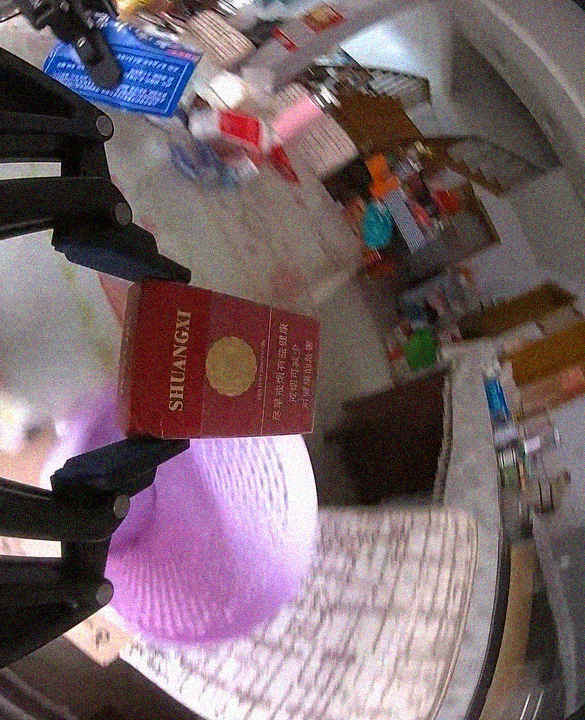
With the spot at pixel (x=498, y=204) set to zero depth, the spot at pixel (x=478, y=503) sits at -2.9 meters.
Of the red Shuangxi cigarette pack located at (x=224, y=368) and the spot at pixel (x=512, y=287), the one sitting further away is the spot at pixel (x=512, y=287).
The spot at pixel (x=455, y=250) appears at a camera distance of 4.2 meters.
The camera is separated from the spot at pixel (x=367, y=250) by 2.8 meters.
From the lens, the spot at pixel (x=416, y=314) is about 3.8 meters away.
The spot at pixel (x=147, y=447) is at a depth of 0.1 meters.
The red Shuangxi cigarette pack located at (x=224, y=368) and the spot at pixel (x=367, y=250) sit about 3.0 meters from each other.
